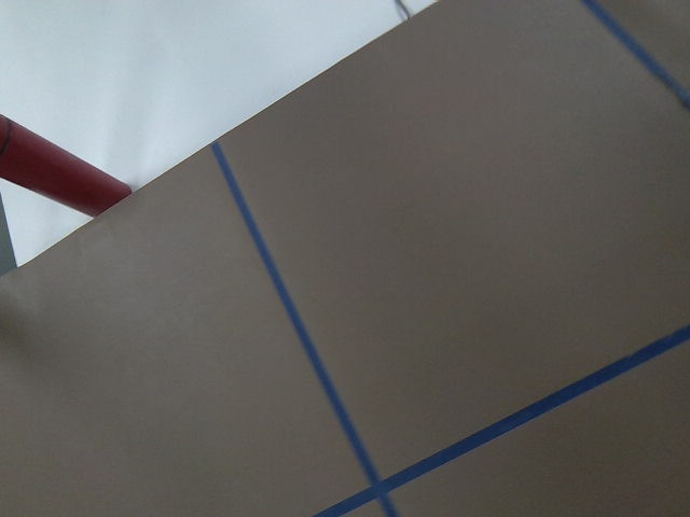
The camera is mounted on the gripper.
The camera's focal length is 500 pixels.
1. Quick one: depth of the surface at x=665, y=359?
34.6cm
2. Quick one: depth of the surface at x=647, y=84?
40.4cm
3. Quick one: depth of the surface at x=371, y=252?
43.5cm
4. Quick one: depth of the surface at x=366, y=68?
48.3cm
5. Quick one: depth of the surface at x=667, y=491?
32.3cm
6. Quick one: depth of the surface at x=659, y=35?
40.9cm
